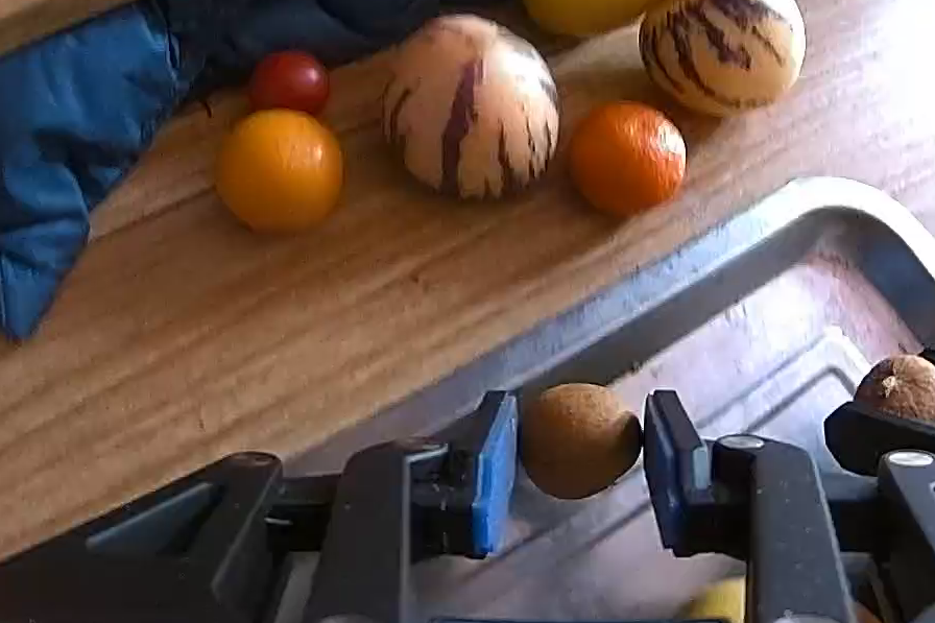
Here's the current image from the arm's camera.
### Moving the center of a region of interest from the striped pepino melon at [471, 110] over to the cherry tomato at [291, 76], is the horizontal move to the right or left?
Left

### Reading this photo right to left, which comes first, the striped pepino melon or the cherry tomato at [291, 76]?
The striped pepino melon

